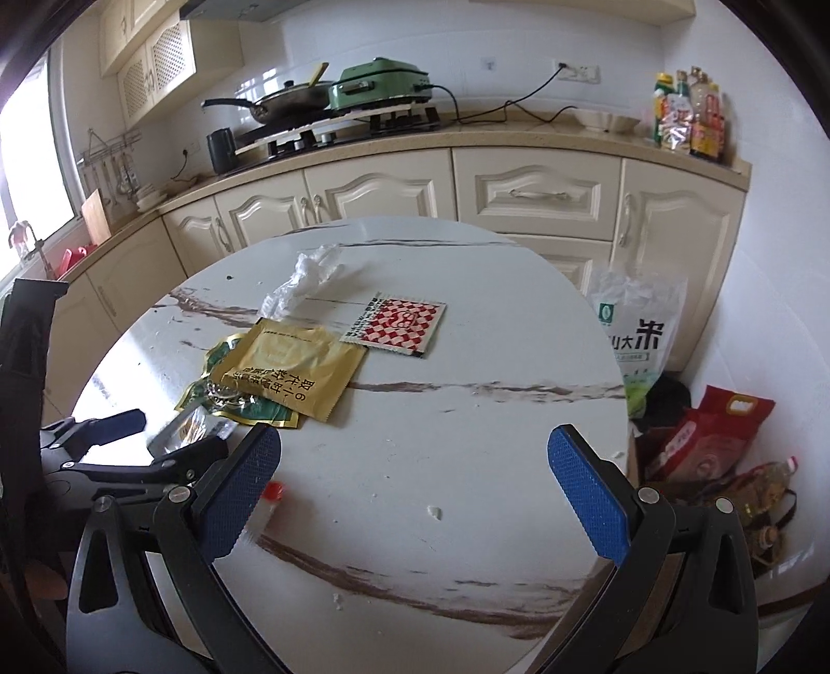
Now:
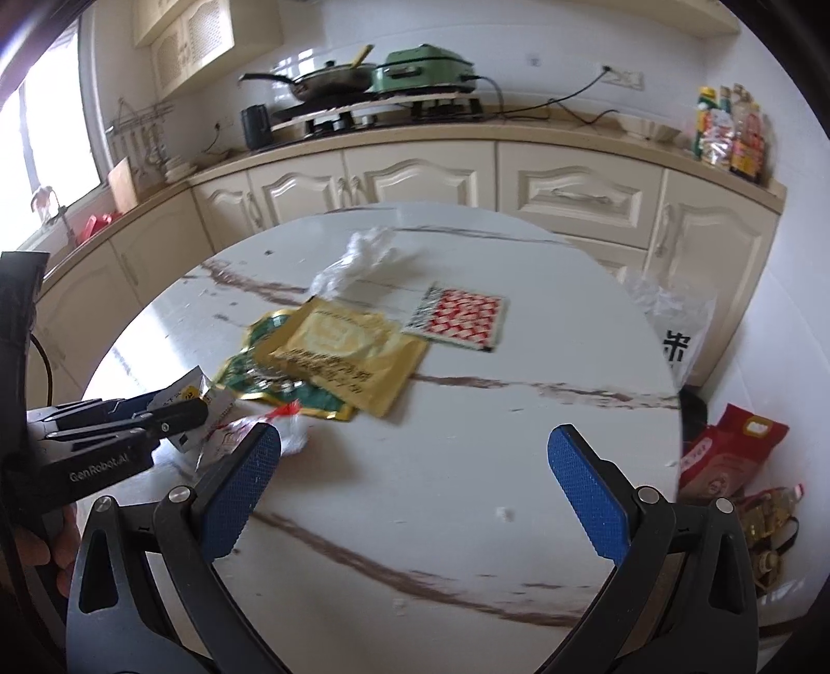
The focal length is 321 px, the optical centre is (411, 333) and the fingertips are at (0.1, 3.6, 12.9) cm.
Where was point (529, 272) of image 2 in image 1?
[470, 275]
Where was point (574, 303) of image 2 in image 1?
[513, 302]
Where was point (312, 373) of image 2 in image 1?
[262, 387]
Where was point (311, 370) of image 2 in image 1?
[261, 384]
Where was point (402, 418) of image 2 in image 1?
[341, 423]
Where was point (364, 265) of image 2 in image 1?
[311, 283]
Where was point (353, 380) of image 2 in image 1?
[298, 389]
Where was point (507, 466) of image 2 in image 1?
[438, 466]
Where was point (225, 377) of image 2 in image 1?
[187, 401]
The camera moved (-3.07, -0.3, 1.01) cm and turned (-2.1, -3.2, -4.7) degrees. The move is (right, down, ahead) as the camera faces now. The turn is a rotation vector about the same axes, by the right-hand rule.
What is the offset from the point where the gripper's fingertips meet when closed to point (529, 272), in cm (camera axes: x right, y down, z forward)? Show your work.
Match in image 1: (470, 275)
Lens distortion: too large to triangulate
Depth ≈ 27.0 cm
Right of the camera ≈ 10.6 cm
Down from the camera ≈ -5.5 cm
From the fingertips = (right, down, depth) - fingertips = (10.6, -5.5, 27.0) - (0.1, 3.6, 12.9) = (10.5, -9.1, 14.1) cm
Between the fingers? no
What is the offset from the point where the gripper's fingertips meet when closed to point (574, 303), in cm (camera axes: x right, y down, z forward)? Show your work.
Match in image 1: (513, 302)
Lens distortion: too large to triangulate
Depth ≈ 23.1 cm
Right of the camera ≈ 12.9 cm
Down from the camera ≈ -2.4 cm
From the fingertips = (right, down, depth) - fingertips = (12.9, -2.4, 23.1) - (0.1, 3.6, 12.9) = (12.8, -6.0, 10.2) cm
Between the fingers? no
